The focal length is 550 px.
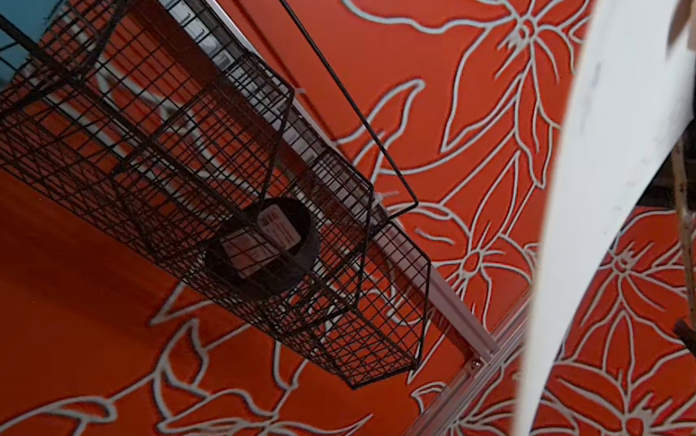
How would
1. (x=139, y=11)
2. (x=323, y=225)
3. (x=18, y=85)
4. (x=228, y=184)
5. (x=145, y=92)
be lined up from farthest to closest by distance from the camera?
1. (x=323, y=225)
2. (x=228, y=184)
3. (x=145, y=92)
4. (x=139, y=11)
5. (x=18, y=85)

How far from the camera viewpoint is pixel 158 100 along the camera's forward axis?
1.534ft

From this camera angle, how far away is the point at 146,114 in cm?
46.8

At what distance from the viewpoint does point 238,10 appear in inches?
18.01

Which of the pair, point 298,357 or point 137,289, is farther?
point 298,357

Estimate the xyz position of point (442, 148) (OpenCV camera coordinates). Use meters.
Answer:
(0.111, -0.074, 0.623)

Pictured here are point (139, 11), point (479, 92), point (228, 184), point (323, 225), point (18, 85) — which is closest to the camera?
point (18, 85)

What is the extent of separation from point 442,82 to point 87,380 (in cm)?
41.3

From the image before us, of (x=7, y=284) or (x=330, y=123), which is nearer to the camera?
(x=7, y=284)

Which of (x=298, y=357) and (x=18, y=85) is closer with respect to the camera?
(x=18, y=85)

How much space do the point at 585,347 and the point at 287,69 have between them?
589 millimetres

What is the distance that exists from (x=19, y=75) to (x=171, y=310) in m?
0.309

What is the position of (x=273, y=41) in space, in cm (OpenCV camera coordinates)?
(-5.3, -13.3, 47.8)

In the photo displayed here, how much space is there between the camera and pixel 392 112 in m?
0.567

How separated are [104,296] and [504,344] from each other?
55.7 cm

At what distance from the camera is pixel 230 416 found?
0.653m

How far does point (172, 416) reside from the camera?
0.613m

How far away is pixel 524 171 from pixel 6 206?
1.746 ft

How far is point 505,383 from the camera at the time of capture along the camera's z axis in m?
0.831

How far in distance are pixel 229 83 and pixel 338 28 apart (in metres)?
0.108

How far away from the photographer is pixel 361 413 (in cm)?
77.1

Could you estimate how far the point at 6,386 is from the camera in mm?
521

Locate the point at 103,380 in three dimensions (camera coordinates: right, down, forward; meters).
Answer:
(-0.201, 0.133, 0.558)
